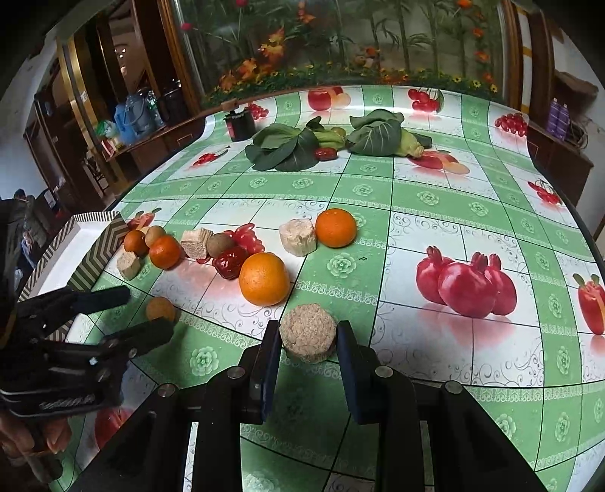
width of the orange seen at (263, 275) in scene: 31 millimeters
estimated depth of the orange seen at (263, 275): 138 millimeters
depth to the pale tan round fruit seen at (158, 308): 147 millimeters
